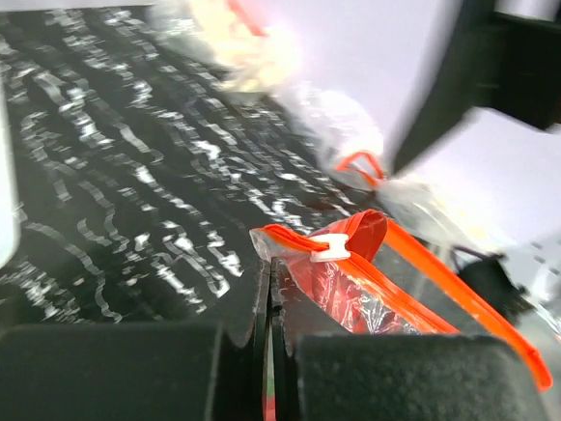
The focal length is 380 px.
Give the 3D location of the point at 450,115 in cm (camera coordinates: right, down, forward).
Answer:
(8.9, -5.0, 19.8)

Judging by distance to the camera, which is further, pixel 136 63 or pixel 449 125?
pixel 136 63

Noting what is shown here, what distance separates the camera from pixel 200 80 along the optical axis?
68.9 cm

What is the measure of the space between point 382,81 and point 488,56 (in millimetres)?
566

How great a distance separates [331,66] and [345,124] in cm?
14.4

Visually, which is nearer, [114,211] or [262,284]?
[262,284]

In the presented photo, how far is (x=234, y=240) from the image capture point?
0.485 m

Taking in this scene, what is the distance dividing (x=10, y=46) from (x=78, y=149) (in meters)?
0.202

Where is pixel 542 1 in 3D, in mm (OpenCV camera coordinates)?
(369, -295, 538)

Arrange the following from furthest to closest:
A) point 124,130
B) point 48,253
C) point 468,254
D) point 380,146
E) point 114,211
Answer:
point 380,146 → point 468,254 → point 124,130 → point 114,211 → point 48,253

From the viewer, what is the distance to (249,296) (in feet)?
0.334

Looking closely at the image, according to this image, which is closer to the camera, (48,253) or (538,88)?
(538,88)

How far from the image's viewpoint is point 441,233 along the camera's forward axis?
1.999 feet

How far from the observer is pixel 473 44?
0.176 m

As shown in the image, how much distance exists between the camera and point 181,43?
706 millimetres

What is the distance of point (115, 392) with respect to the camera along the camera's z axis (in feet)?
0.100

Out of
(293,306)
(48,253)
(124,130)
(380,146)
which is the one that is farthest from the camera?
(380,146)

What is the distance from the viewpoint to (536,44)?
174mm

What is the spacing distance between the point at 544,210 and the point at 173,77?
0.704m

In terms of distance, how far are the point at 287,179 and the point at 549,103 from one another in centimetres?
45.8

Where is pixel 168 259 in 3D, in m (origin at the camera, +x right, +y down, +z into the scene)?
(-0.126, 0.055, 0.421)

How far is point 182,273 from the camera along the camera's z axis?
0.418m
